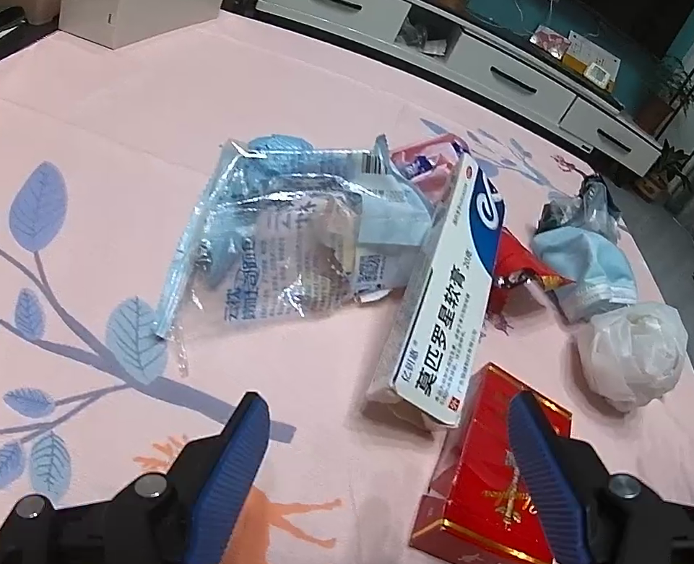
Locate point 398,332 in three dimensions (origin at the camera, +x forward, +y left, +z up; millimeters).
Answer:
(176, -20, -20)

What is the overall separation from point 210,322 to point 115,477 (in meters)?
0.081

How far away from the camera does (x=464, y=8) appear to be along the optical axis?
1585mm

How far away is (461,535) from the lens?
0.135 m

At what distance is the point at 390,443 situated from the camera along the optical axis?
0.179m

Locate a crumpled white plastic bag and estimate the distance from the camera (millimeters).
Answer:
(637, 350), 207 millimeters

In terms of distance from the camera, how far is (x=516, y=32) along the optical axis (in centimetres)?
174.5

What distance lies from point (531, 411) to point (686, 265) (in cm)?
228.2

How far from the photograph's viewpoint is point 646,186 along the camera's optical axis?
2.041 meters

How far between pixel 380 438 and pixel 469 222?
10.8 centimetres

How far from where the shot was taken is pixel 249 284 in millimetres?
185

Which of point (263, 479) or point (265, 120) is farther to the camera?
point (265, 120)

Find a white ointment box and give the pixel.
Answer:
(449, 314)

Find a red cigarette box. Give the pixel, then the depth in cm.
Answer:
(478, 509), 14.4 cm

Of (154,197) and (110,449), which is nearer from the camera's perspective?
(110,449)

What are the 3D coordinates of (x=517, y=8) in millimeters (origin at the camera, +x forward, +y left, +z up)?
(1666, -762, 1286)

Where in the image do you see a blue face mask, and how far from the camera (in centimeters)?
[586, 263], 26.4 centimeters

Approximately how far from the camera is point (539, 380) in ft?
0.766

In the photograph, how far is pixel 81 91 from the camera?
0.270 meters

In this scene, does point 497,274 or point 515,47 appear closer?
point 497,274

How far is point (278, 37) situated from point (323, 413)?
44.8 centimetres

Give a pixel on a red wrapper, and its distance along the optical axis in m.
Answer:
[514,263], 0.234 m

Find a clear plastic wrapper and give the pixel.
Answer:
[276, 242]
